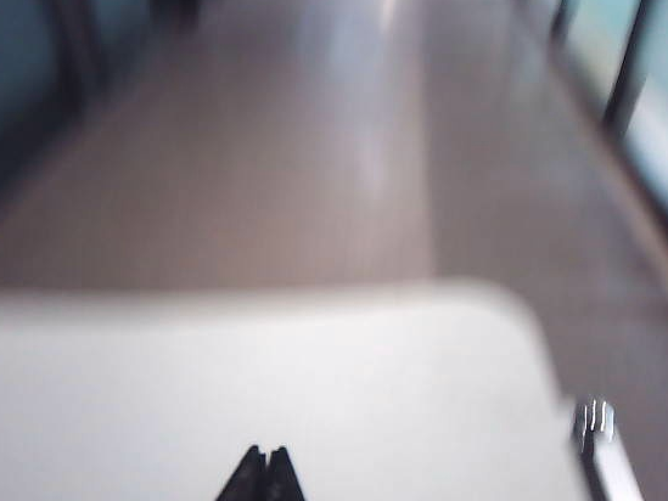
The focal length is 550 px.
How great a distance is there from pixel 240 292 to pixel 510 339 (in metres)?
1.205

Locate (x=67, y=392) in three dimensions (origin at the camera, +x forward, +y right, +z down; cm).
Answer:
(36.6, -17.7, 9.4)

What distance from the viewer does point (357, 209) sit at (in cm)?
183.0

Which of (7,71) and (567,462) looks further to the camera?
(7,71)

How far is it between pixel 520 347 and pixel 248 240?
1401 millimetres

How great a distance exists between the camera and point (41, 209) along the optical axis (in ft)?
6.192

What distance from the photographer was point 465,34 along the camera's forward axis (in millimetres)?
3152

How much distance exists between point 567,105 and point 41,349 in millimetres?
2446

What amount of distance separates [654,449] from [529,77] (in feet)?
6.540

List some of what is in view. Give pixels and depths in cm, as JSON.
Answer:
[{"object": "white table", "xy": [169, 392], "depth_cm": 36.3}]

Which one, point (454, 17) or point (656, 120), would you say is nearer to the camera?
point (656, 120)

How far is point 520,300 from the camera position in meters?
1.462

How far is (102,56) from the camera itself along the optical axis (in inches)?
97.95

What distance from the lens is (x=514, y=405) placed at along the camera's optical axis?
341 millimetres

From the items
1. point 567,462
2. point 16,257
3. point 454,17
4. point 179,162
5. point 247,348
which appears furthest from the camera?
point 454,17

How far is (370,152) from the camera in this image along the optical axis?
2.143 meters

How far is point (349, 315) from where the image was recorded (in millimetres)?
413

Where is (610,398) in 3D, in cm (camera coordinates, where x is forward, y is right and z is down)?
(120.9, 59.5, 31.9)
